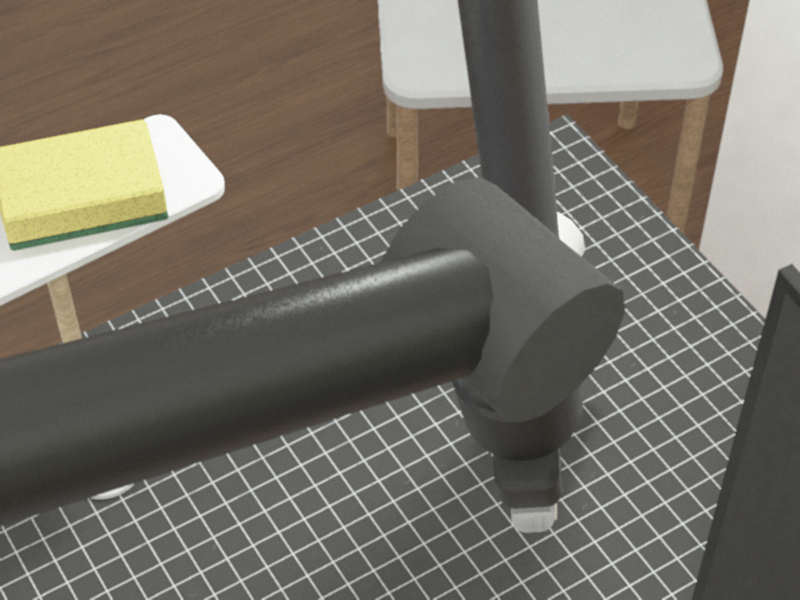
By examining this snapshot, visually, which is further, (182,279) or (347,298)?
(182,279)

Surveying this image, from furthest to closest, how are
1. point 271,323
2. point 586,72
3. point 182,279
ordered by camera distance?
point 182,279 → point 586,72 → point 271,323

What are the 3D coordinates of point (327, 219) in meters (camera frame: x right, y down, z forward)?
(-0.113, -0.126, 2.604)

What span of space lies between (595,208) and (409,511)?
0.336 m

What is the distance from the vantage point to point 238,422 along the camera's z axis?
61.2cm

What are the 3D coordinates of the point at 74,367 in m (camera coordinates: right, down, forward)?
(-0.113, 0.023, 0.579)

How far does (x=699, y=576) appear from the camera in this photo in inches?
39.54

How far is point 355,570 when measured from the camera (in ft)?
3.854

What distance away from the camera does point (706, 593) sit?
1003 mm

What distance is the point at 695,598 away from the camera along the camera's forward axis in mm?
1022

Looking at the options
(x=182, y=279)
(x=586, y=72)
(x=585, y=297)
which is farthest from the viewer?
(x=182, y=279)

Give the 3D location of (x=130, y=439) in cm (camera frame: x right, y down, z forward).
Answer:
(-9.4, 4.9, 58.1)

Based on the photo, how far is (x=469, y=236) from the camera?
70.0 cm

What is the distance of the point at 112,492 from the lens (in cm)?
120.9

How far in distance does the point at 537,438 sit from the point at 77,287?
5.916 feet

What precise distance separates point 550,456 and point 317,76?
2.041 m

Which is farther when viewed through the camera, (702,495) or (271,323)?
(702,495)

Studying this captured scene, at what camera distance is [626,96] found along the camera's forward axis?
2.138 metres

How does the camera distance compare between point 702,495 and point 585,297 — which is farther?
point 702,495

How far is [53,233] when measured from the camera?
1001mm

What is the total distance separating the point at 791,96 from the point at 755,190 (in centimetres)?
14.1

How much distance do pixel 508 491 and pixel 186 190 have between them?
321 millimetres

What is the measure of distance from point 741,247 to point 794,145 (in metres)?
0.181
